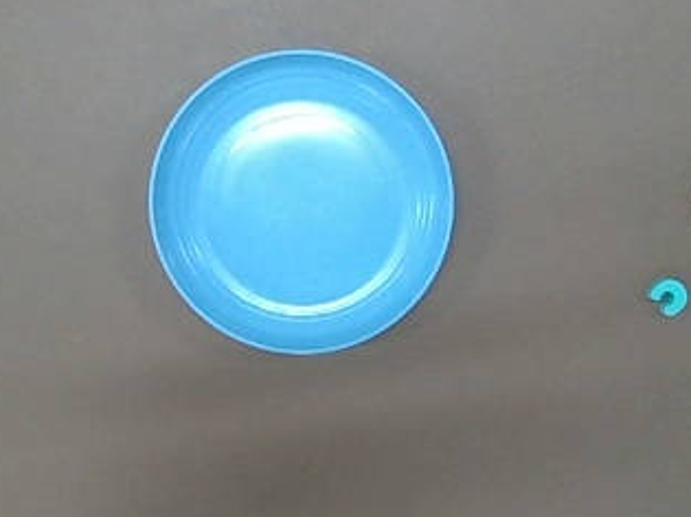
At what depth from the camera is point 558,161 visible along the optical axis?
57.8cm

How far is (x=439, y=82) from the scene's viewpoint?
1.866 feet

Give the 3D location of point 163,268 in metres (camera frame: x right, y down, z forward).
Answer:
(-0.125, 0.007, 0.577)

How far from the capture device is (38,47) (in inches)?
21.89

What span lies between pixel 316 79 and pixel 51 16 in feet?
0.59

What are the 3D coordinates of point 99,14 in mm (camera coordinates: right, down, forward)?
(-163, -162, 555)

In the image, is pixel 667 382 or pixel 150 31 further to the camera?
pixel 667 382

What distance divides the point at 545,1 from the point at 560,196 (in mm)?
129

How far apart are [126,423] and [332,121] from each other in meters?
0.25

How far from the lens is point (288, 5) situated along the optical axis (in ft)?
1.83

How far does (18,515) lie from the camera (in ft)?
1.95

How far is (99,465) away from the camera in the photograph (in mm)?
592

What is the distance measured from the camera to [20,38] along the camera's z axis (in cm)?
55.5

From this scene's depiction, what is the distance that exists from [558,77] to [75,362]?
15.00 inches

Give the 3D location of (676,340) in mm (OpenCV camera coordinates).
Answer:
(228, 57, 596)

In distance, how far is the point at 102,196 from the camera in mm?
570

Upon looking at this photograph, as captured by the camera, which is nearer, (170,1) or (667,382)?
(170,1)

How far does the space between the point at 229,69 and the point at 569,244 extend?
256 millimetres

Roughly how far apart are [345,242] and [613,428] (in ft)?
0.75

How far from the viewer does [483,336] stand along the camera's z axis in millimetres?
590
